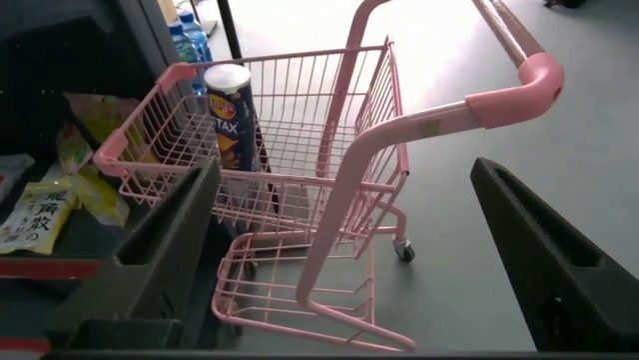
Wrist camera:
Input: The pink cart at <542, 84>: more than 110 millimeters from the lens or not?
Output: Yep.
Input: From the camera's point of view, which is nearer: the spot at <173, 120> or the spot at <583, 304>?
Output: The spot at <583, 304>.
Input: What is the depth value of the spot at <25, 90>?
Output: 690 millimeters.
